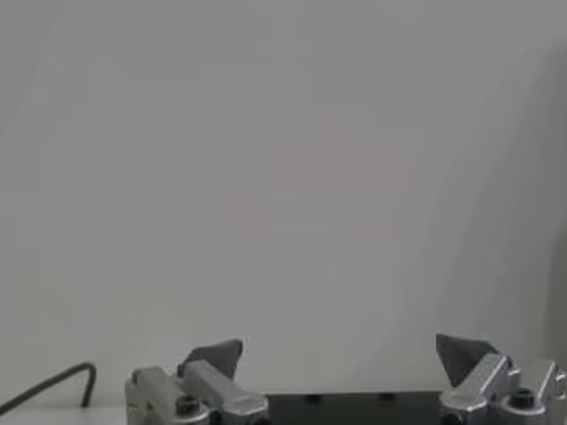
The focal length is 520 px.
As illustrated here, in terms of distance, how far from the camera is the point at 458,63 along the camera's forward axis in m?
0.607

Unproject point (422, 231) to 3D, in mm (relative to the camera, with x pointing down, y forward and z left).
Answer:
(22, 598, -166)

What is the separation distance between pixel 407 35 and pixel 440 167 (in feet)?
0.523

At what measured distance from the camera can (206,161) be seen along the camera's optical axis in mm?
576

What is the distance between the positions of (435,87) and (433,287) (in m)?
0.237

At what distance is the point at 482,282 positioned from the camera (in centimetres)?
60.3

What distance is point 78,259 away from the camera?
56.3 cm

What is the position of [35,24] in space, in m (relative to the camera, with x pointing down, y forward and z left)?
(-0.194, 0.560, 0.255)

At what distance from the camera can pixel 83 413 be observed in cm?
54.1

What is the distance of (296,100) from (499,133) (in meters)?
0.250

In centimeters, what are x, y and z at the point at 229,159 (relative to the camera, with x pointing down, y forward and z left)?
(-5.8, 57.8, 5.8)

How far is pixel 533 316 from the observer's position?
1.993ft

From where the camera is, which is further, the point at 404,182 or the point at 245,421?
the point at 404,182

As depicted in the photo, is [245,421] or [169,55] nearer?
[245,421]

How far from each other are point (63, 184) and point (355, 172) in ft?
1.039

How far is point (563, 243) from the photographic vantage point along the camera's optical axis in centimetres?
61.3

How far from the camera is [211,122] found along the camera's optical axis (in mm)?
577

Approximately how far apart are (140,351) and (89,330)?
0.058 m

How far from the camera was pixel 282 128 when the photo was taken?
584mm

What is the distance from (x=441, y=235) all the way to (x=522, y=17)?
0.944ft

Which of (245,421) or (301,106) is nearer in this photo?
(245,421)
